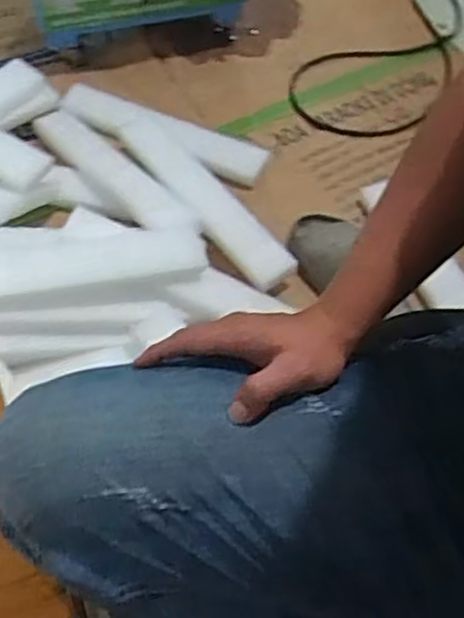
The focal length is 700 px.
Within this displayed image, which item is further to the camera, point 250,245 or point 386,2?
point 386,2

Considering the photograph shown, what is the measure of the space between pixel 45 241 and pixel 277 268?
386 mm

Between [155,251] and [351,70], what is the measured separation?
2.274 feet

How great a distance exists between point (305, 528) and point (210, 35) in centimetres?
119.9

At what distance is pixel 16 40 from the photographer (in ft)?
4.802

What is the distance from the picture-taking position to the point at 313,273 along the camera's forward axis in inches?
45.96

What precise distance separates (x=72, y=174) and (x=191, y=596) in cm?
85.3

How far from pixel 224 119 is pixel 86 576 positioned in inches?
41.07

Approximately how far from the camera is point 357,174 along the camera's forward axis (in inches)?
53.07

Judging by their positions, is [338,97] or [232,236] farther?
[338,97]

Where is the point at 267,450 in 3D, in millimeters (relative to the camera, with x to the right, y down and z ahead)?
(25, 100, 514)

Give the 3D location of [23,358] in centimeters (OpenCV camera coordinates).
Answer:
(-30.1, 7.2, 100.0)

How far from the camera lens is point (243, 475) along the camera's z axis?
0.509 metres

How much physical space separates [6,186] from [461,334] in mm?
773

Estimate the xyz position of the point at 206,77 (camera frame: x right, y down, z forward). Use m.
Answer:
(-0.053, -0.484, 1.439)

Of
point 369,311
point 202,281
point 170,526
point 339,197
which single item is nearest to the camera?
point 170,526

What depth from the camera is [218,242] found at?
119.5cm

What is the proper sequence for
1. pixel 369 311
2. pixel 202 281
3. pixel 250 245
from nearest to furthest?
pixel 369 311, pixel 202 281, pixel 250 245

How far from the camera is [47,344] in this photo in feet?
3.322

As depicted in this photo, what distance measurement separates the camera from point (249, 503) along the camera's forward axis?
510mm

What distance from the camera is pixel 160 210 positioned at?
1.214 metres

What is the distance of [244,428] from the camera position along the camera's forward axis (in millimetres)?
518
